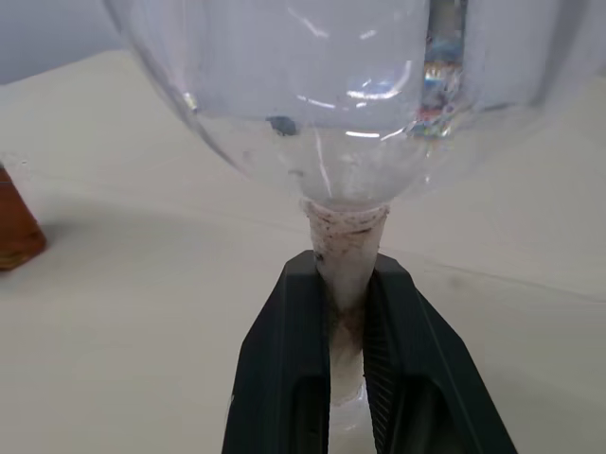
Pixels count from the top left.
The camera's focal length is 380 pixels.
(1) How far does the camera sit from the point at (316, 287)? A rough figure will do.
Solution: Approx. 3 inches.
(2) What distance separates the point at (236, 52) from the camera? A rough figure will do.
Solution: Approx. 3 inches.
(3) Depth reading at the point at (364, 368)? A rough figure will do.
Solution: Approx. 3 inches.
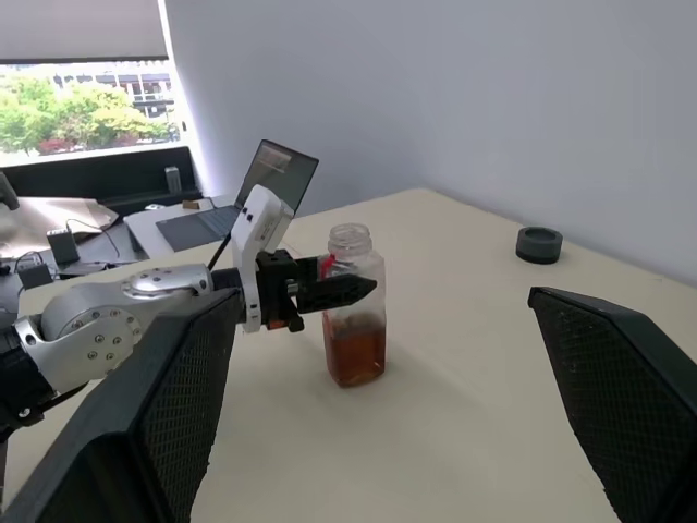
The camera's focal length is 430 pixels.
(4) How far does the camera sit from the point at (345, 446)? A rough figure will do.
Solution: Approx. 14 inches.
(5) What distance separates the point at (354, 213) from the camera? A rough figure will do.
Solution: Approx. 31 inches.
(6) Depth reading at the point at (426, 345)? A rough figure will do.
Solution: Approx. 18 inches.
